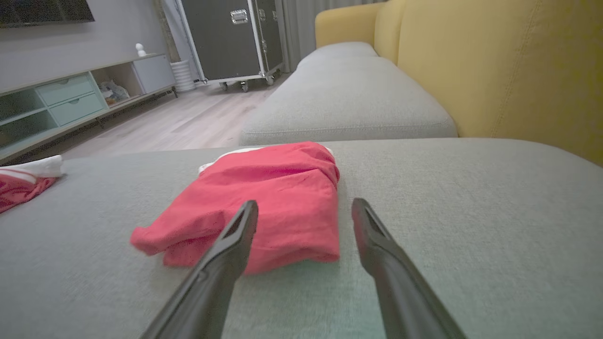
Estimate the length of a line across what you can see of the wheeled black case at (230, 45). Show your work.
Physical size ~ 106.9 cm
Edges: (191, 45), (281, 45)
Size in pixels = 281 - 191 = 90 px
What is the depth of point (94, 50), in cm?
218.2
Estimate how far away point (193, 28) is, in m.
2.312
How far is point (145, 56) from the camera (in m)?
2.356
